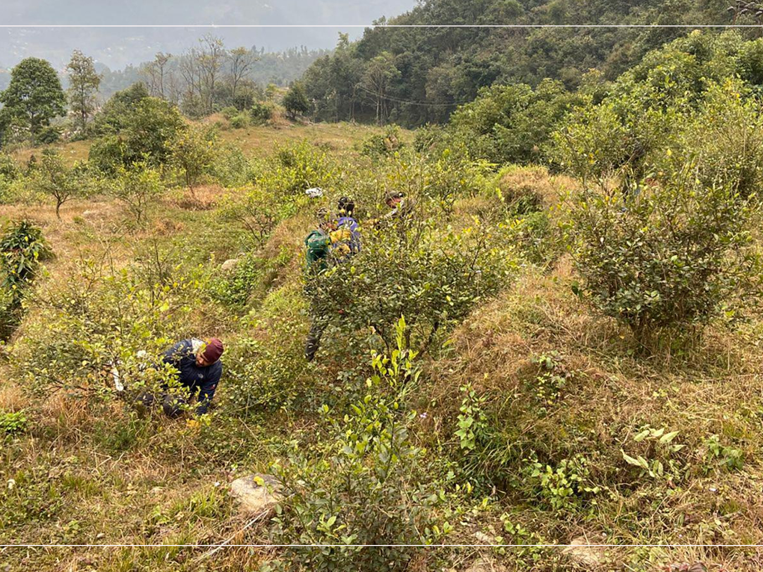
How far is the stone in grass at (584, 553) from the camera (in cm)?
325.0
